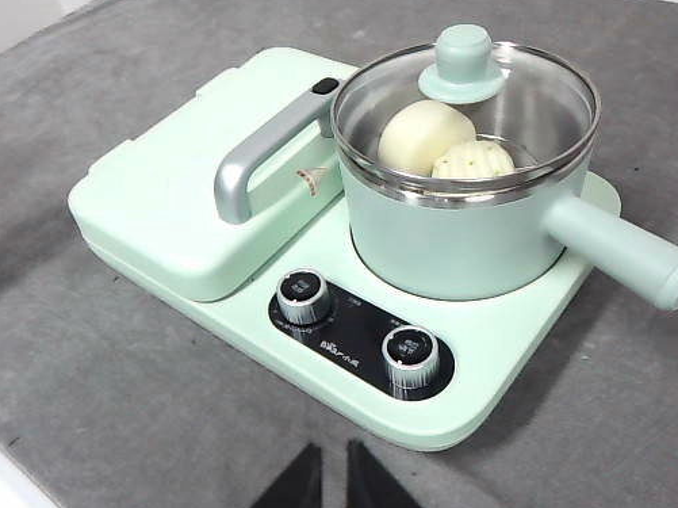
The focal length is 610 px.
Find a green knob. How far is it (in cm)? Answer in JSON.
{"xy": [463, 64], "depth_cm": 32.6}
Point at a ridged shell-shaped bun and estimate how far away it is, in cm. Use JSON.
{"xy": [472, 161], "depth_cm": 37.0}
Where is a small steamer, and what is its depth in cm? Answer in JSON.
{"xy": [470, 230], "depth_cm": 34.2}
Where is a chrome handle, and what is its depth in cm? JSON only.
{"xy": [257, 157], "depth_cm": 40.6}
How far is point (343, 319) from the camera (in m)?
0.394
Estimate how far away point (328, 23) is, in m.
0.757
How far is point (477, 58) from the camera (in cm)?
32.6
